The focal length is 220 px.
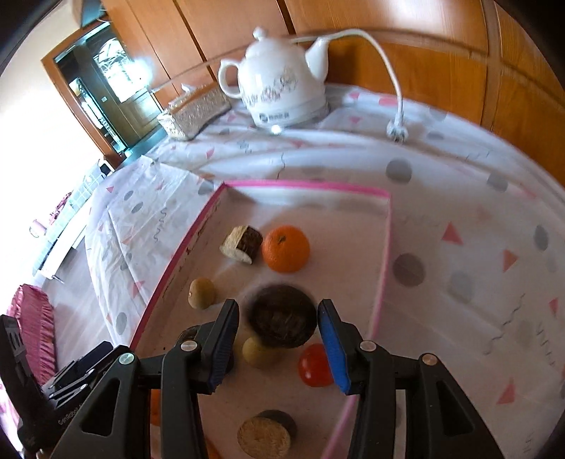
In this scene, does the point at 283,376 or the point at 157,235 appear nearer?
the point at 283,376

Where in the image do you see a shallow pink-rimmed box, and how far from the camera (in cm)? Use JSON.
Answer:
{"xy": [304, 184], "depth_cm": 21.1}

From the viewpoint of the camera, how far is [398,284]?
0.512 feet

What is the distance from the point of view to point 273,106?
0.305 m

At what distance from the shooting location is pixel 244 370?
5.98 inches

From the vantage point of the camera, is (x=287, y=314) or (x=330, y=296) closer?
(x=287, y=314)

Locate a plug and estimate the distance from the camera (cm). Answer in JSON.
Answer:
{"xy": [397, 132], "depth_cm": 23.6}

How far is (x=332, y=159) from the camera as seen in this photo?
243 millimetres

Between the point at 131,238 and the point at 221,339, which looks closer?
the point at 221,339

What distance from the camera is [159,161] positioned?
1.531ft

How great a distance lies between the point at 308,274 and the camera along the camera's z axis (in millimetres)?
183

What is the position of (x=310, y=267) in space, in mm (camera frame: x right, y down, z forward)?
(28, 18, 186)

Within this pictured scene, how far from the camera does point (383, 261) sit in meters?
0.144

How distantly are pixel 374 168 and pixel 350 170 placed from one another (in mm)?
30

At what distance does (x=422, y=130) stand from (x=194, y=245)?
0.371m

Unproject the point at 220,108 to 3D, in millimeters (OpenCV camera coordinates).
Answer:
(-159, -376, 492)

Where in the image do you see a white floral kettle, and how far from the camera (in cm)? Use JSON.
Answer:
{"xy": [279, 88], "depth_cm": 27.5}

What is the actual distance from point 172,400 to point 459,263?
222 mm

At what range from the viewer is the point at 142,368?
63 millimetres

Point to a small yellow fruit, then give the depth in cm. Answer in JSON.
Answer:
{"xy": [256, 351], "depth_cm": 13.7}

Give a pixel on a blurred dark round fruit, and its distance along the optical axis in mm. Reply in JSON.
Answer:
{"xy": [283, 316], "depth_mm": 100}

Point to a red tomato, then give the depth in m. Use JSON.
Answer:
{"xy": [314, 365], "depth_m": 0.122}

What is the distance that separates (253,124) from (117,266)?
1.237 ft
